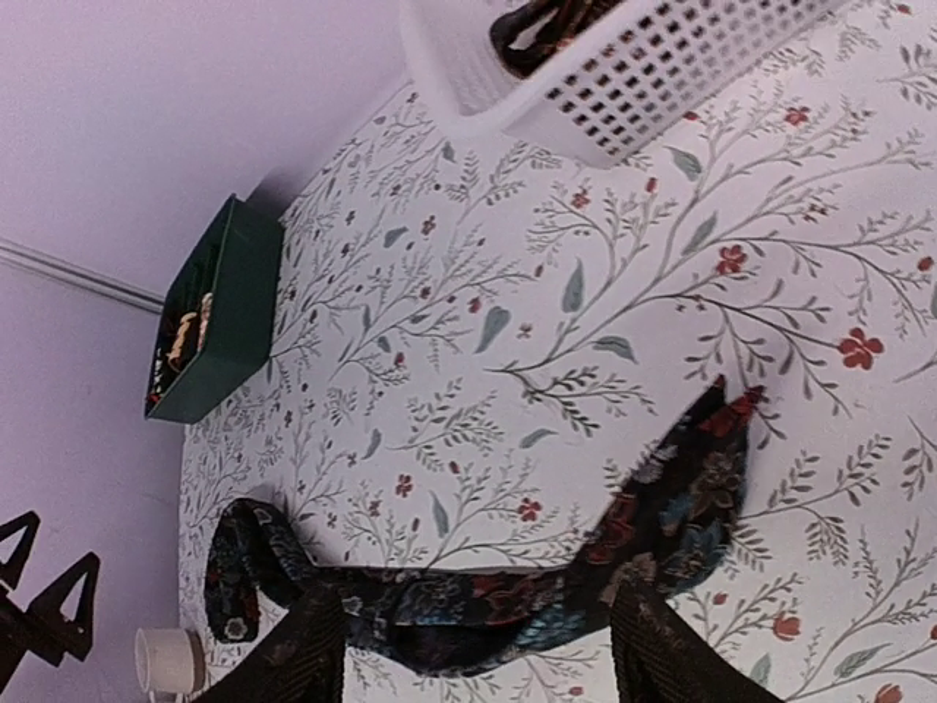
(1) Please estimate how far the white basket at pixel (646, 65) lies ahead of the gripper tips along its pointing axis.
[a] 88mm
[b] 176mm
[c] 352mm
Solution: b
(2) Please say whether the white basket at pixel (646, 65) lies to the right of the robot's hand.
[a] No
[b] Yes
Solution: b
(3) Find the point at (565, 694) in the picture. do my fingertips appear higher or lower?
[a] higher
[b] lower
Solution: a
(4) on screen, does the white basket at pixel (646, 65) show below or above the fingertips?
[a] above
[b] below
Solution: a
